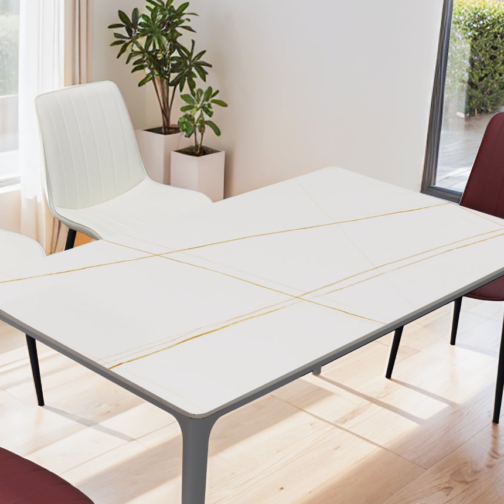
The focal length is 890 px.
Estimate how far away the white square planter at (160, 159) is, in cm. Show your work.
Endpoints: (160, 127), (160, 183)
Actual span ≈ 30.0 cm
Span in pixels = 183 - 127 = 56 px
Distance from the camera = focal length × actual span / span in pixels = 890 × 30.0 / 56 = 476.8 cm
